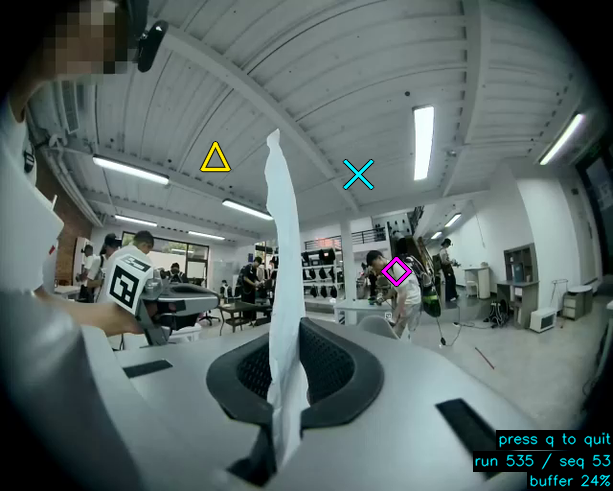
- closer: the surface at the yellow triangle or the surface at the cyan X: the surface at the yellow triangle
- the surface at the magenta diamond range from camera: 4.5 ft
